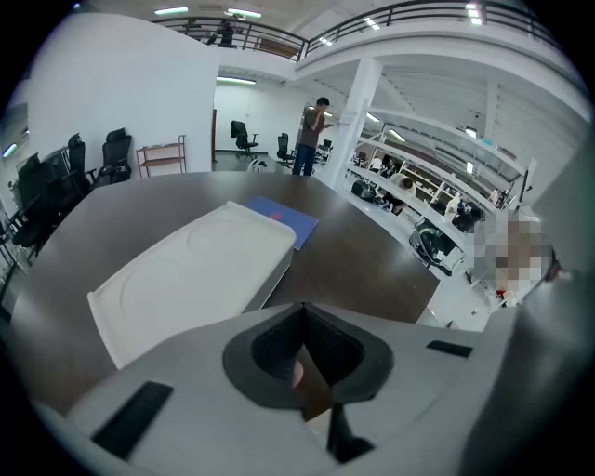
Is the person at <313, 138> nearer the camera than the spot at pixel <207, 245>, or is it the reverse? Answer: The spot at pixel <207, 245>.
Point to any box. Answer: <194, 275>
